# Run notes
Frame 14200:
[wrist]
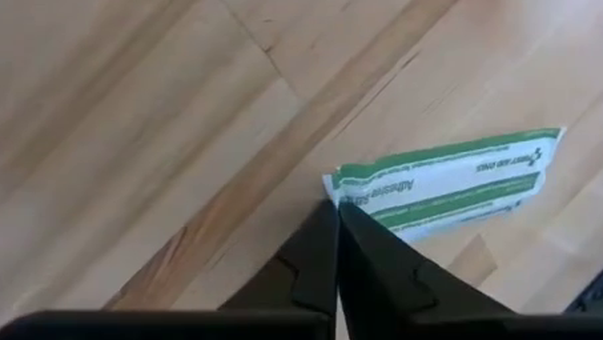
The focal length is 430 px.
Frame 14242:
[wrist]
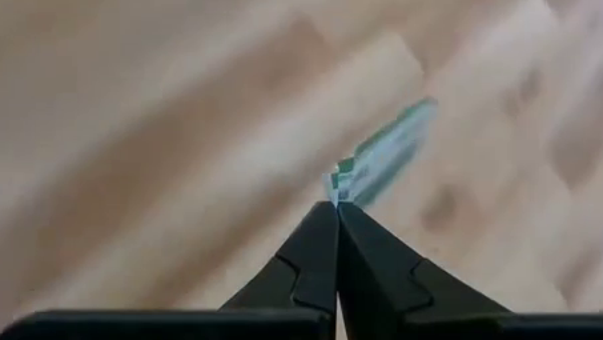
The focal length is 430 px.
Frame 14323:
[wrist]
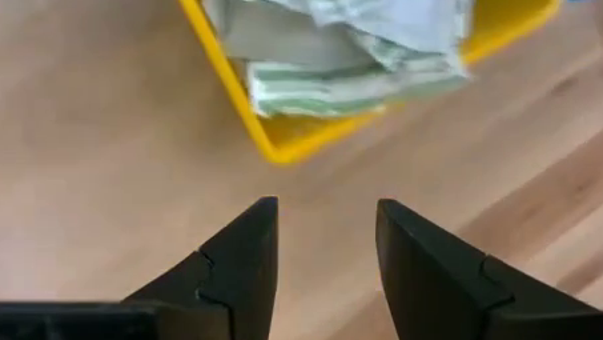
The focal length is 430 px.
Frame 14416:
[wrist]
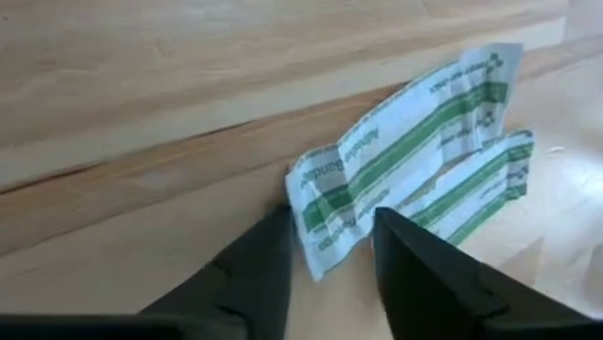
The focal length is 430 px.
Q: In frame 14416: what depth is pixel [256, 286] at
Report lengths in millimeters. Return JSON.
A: {"answer_mm": 65}
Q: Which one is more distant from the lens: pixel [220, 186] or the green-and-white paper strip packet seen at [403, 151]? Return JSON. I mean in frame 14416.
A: {"answer": "green-and-white paper strip packet seen at [403, 151]"}
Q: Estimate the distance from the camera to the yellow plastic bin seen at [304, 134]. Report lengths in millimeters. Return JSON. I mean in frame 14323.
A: {"answer_mm": 170}
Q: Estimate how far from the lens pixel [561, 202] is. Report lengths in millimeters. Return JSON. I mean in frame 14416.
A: {"answer_mm": 193}
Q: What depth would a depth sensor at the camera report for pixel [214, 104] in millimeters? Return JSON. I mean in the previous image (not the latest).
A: {"answer_mm": 209}
